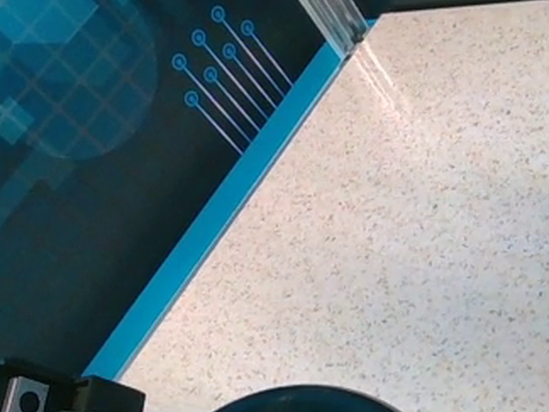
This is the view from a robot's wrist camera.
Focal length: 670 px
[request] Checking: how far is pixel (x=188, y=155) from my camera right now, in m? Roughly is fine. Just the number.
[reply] 0.75
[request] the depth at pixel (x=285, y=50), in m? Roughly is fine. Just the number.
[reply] 0.82
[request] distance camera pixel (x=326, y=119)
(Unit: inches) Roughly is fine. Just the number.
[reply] 29
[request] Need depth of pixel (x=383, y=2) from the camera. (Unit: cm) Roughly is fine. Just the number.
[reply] 79
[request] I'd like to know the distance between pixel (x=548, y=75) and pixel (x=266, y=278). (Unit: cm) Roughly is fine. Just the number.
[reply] 30
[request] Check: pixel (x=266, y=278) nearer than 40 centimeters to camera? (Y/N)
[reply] N
